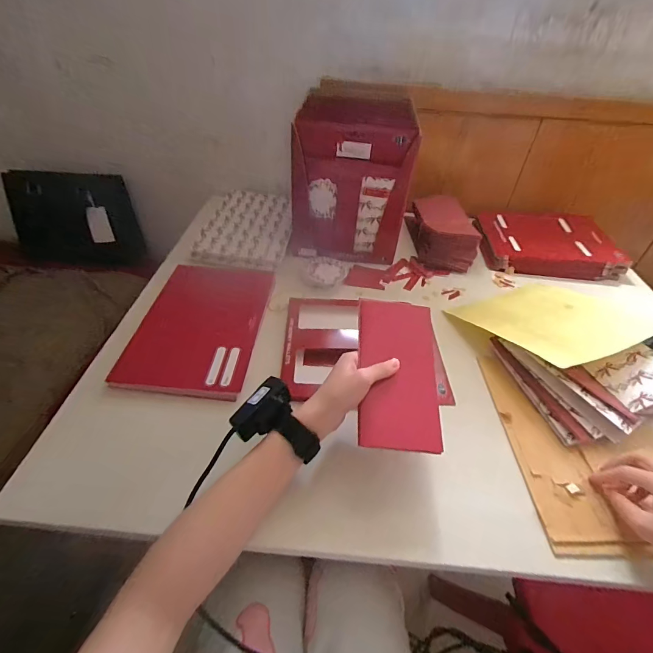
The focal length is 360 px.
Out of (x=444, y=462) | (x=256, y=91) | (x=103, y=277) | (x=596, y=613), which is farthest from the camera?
(x=103, y=277)

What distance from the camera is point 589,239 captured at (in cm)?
74.1

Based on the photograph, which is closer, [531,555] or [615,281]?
[531,555]

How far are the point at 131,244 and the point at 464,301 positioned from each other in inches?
37.67

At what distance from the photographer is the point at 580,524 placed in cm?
37.1

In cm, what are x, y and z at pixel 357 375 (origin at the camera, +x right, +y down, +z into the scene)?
(3.2, 5.1, 37.0)

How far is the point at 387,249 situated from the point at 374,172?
14.5 cm

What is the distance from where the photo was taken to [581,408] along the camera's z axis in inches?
17.85

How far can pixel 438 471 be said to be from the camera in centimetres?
42.1

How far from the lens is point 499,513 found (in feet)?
1.266

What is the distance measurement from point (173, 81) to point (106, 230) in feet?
1.246

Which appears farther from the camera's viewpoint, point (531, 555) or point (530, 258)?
point (530, 258)

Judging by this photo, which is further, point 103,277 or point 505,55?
point 103,277

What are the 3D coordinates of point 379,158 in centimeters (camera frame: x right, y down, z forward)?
(8.6, -27.5, 58.2)

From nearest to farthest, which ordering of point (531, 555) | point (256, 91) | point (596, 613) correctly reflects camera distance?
1. point (531, 555)
2. point (596, 613)
3. point (256, 91)

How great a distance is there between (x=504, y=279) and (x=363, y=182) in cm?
33.1

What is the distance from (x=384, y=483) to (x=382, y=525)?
46 millimetres

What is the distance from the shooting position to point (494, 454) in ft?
1.417

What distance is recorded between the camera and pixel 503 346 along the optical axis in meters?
0.538

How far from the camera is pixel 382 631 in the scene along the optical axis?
0.385 m

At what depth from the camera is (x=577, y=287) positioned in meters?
0.669

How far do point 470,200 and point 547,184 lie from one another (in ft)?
0.572

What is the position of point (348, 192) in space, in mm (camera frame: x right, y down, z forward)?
(39, -233, 622)
